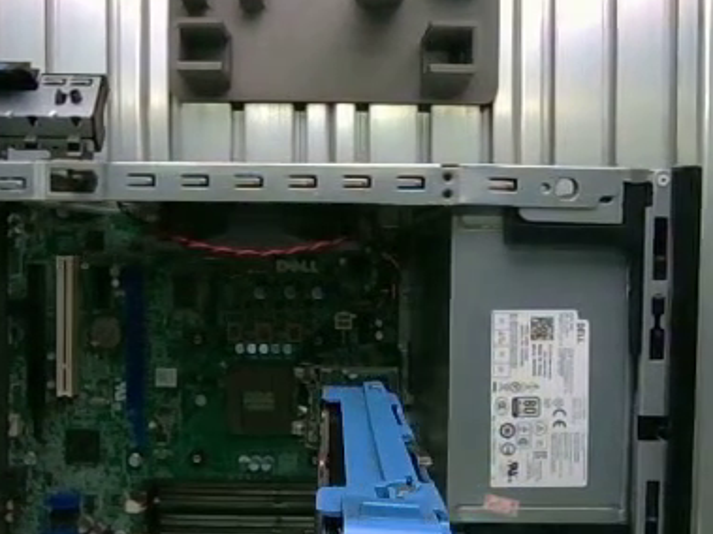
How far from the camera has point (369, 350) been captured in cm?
46.0

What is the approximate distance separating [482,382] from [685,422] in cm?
8.5

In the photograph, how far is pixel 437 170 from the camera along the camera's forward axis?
305mm

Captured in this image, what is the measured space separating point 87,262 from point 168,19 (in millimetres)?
161

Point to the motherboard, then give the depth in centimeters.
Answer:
[219, 382], 45.8 centimeters

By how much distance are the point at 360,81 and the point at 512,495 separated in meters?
0.27

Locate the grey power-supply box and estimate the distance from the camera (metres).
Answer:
[535,393], 0.324 metres

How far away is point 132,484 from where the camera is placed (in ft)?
1.50

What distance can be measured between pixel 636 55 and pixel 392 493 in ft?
1.36

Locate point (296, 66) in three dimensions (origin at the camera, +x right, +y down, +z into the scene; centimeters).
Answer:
(-3.8, -12.5, 46.6)

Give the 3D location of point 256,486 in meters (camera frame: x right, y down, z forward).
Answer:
(-0.062, 0.137, 0.459)

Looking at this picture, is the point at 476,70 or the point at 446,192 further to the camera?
the point at 476,70

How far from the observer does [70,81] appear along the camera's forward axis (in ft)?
1.14

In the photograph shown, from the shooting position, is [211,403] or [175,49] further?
[211,403]

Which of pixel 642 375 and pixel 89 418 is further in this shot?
pixel 89 418

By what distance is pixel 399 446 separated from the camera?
0.18 m

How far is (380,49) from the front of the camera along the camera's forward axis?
469mm

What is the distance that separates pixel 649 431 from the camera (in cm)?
31.6

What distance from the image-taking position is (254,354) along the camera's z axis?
0.46 m
